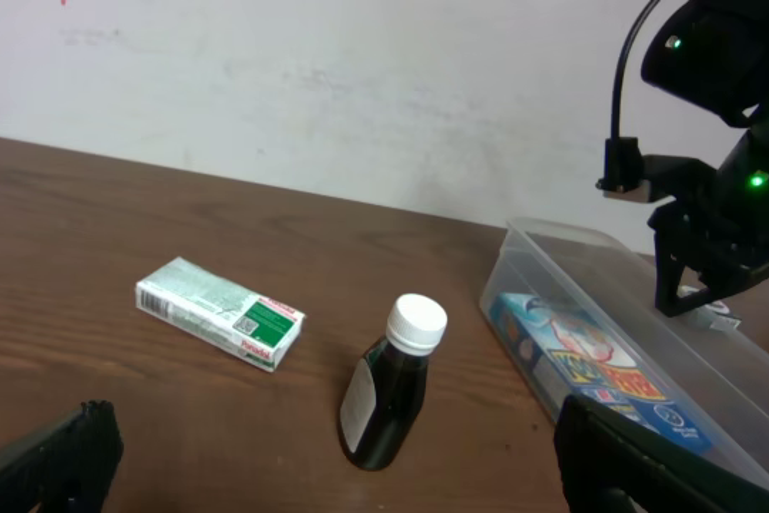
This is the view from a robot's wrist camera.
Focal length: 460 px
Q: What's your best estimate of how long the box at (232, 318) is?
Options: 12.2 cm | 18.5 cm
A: 12.2 cm
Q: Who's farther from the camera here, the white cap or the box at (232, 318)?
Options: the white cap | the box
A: the box
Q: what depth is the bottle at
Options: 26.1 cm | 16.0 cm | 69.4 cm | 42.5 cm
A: 26.1 cm
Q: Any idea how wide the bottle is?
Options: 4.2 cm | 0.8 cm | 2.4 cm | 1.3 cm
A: 4.2 cm
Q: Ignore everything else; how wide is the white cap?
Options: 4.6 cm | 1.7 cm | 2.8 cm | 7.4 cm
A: 2.8 cm
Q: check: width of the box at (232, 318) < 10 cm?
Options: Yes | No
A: Yes
